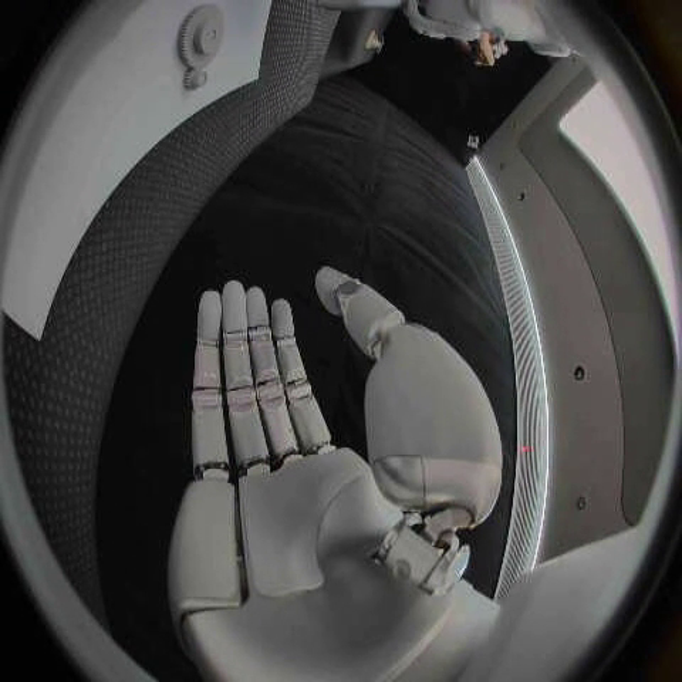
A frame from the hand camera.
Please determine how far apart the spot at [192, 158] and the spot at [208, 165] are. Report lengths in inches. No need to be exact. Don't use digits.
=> two inches
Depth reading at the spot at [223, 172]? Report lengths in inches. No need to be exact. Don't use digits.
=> ten inches
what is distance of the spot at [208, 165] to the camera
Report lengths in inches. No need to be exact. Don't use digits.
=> eight inches
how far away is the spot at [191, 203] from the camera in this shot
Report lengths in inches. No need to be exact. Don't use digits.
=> eight inches
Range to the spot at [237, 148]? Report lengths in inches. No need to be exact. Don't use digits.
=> ten inches
